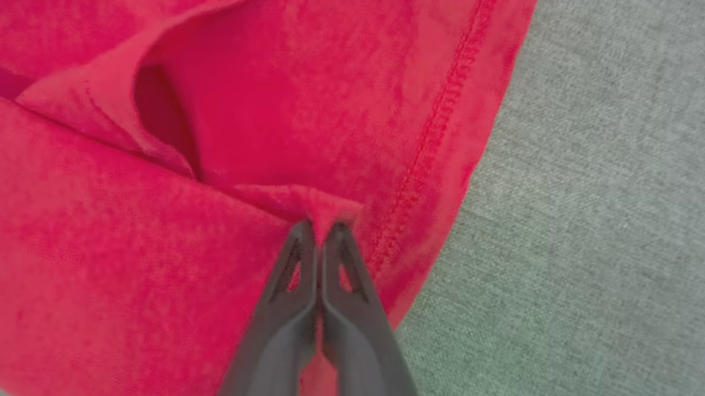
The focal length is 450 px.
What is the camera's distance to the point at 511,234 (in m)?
0.128

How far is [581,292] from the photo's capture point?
0.128 metres

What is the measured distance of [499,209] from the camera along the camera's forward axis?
12.8 centimetres

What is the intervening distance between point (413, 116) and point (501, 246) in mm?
43

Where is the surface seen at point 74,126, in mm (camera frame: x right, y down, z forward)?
(-70, -18, 105)

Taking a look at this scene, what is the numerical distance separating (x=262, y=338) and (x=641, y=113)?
12.2cm

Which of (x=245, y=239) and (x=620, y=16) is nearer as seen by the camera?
(x=245, y=239)

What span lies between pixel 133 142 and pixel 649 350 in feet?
0.478

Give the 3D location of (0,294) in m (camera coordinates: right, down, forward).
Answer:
(-0.088, 0.025, 0.106)

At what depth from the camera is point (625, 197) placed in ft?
0.425

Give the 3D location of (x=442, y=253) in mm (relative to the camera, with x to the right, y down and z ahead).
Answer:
(24, 15, 127)

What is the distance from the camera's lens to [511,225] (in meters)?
0.128

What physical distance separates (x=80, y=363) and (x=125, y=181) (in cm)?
4.6

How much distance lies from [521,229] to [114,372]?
111mm

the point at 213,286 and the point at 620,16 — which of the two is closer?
the point at 213,286

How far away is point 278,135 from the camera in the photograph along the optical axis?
12.0cm

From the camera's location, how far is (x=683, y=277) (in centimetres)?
13.0

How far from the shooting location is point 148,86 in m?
0.114

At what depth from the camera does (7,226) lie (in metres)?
0.104

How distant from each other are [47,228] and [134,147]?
0.094ft
